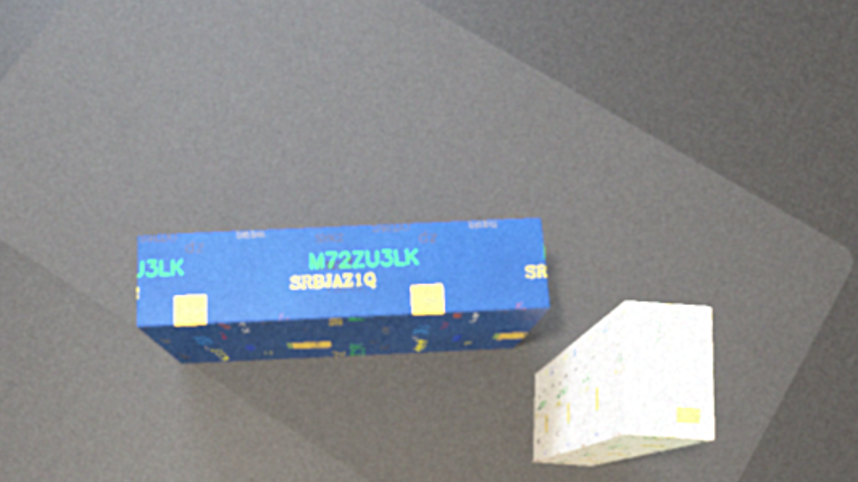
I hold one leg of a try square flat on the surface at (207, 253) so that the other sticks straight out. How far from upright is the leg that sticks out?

0 deg.

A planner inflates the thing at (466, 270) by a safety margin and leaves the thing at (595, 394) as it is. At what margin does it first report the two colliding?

2.2 cm.

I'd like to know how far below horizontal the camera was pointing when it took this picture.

72 deg.

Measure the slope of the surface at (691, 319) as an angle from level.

0 deg.

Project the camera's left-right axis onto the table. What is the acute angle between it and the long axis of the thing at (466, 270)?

4 deg.

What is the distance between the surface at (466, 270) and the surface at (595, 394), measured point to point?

9.6 cm.

